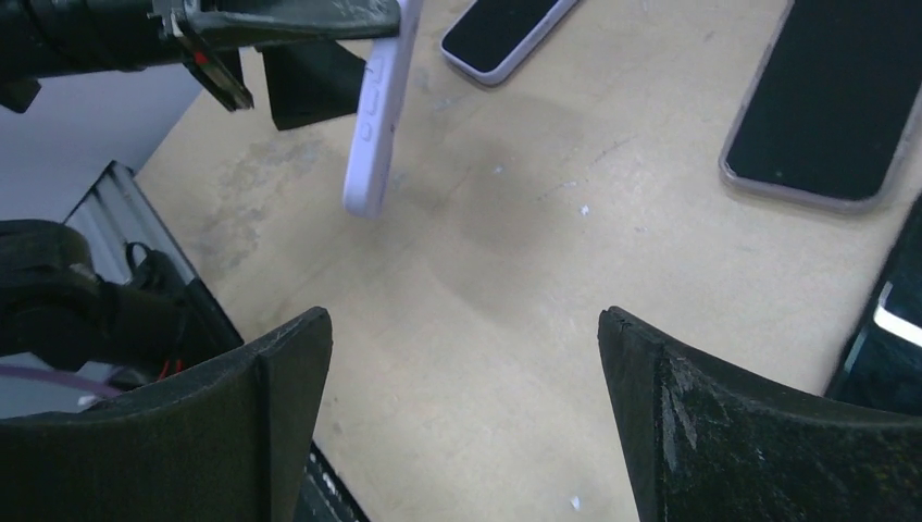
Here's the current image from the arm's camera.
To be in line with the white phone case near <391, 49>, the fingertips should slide 1.3 in left.
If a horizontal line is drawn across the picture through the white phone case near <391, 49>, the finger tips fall below it.
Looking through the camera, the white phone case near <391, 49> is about 8.1 in away.
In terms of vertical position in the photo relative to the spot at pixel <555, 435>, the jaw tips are further up.
